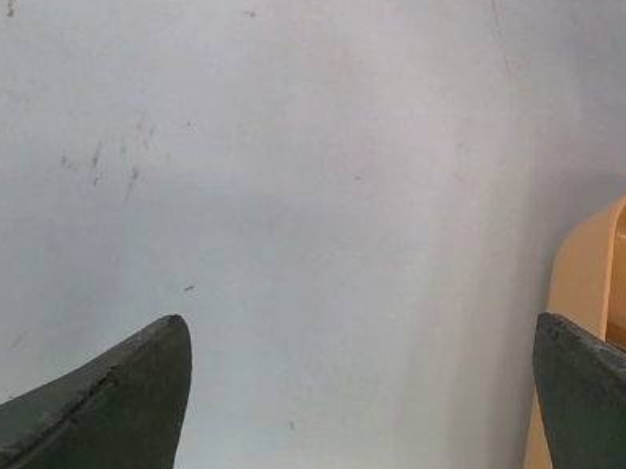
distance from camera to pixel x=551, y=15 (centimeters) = 34
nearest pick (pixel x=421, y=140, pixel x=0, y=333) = pixel x=0, y=333
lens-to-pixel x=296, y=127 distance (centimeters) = 27
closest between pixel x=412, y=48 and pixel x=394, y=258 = pixel x=394, y=258
